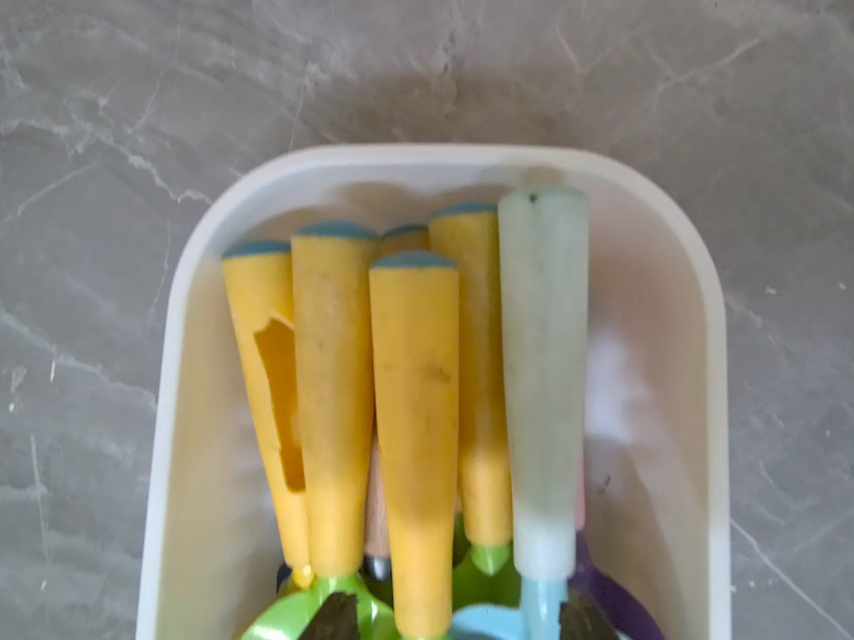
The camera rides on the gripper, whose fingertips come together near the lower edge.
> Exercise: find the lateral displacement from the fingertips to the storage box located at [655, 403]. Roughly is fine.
69 mm to the right
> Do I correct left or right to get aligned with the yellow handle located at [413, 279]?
Left
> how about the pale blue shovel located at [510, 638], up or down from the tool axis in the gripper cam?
Down
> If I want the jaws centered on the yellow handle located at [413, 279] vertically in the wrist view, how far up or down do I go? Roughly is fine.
43 mm up
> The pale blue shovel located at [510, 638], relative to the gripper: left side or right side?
Right
